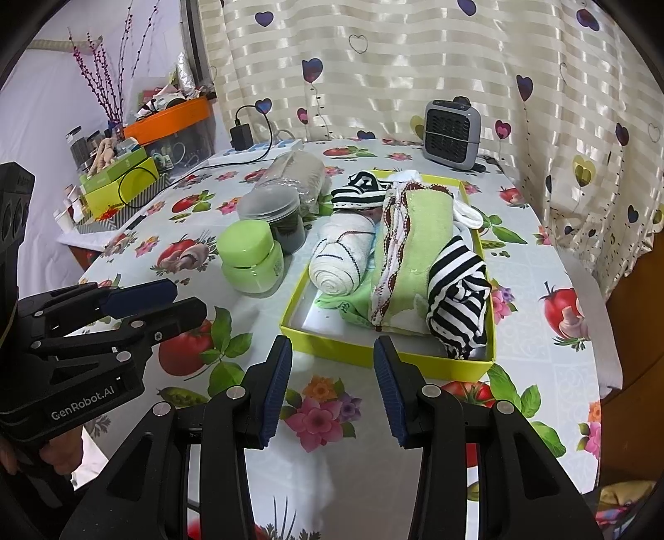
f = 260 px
[request] the depth at the spot at (303, 237)?
[reply] approx. 287 millimetres
[request] What distance separates the spot at (497, 246) from the camera?
[reply] approx. 259 millimetres
[request] What's the depth of the tray at (351, 352) in this frame?
[reply] approx. 168 millimetres
[request] What is the true 3D distance from the tray at (351, 352) to the spot at (393, 190)?
[reply] approx. 119 millimetres
[request] does the spot at (303, 357) exceed 80 millimetres in distance from the camera
Return a boolean.
[reply] true
[request] Tell me the distance between the camera and the spot at (536, 220).
[reply] approx. 278 millimetres
[request] Quick one: the spot at (393, 190) nearer the lens than the spot at (277, 308)? Return a boolean.
[reply] true
[request] How far from the spot at (277, 308) is the spot at (303, 237)?
[reply] approx. 94 millimetres
